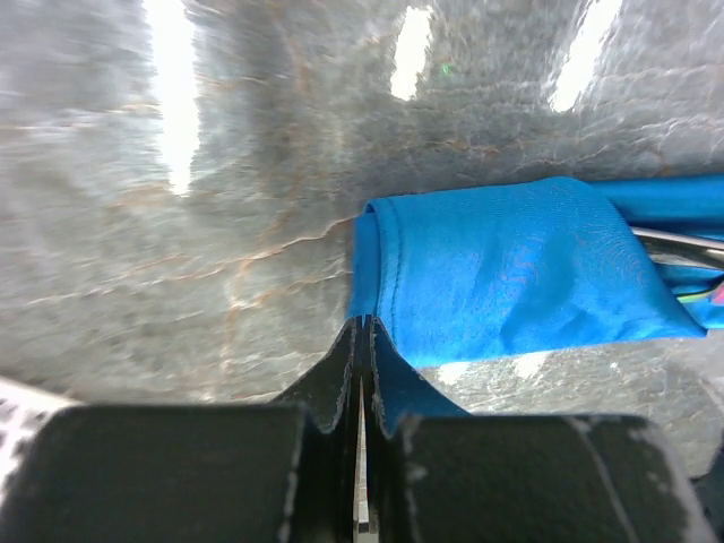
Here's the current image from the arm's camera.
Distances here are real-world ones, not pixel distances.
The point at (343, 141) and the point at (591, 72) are 3.2 inches apart.
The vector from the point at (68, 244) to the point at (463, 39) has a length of 5.4 inches.
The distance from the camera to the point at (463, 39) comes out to 4.9 inches.
